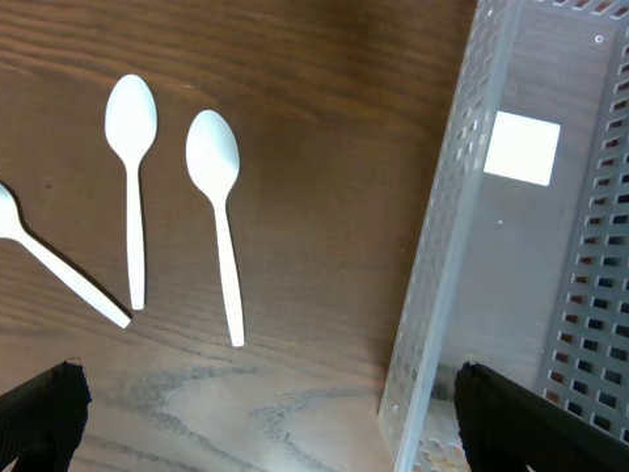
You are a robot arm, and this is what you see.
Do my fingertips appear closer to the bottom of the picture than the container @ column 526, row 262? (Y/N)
Y

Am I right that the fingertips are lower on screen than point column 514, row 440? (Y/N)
N

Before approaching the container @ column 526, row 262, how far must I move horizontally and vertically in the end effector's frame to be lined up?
right 18.4 cm, down 7.7 cm

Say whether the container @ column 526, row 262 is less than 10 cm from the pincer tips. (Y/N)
N

